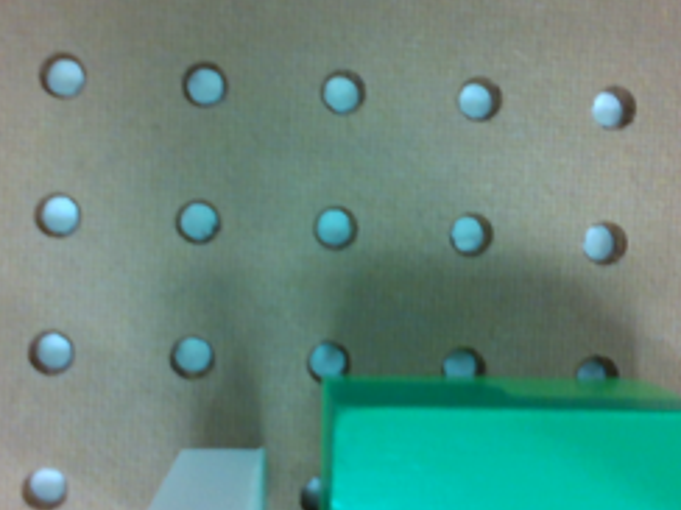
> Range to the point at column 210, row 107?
15.6 centimetres
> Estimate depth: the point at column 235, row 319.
15.8 centimetres
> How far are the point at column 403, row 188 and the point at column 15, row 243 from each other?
7.2 centimetres
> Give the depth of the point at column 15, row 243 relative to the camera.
15.4 centimetres
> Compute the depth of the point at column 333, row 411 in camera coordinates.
13.3 centimetres
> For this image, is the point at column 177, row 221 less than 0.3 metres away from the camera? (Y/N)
Y
